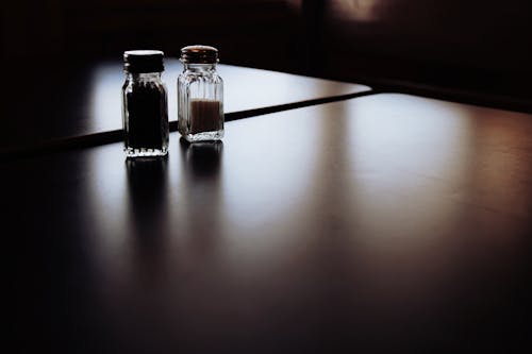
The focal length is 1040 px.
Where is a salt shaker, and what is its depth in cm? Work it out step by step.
Pixel: (145, 104)
Endpoints: (143, 50), (146, 155)
Size in the image = sqrt((146 - 143)^2 + (155 - 50)^2) = 105 px
Real size ≈ 9.9 cm
Distance from the camera = focal length * real size / size in the image = 1040 * 9.9 / 105 = 98.1 cm
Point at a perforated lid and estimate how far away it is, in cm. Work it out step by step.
Pixel: (199, 54)
Endpoints: (181, 54), (217, 54)
Size in the image = 217 - 181 = 36 px
Real size ≈ 3.6 cm
Distance from the camera = focal length * real size / size in the image = 1040 * 3.6 / 36 = 104.0 cm
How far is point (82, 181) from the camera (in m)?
0.91
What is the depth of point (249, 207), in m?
0.84
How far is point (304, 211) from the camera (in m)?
0.83
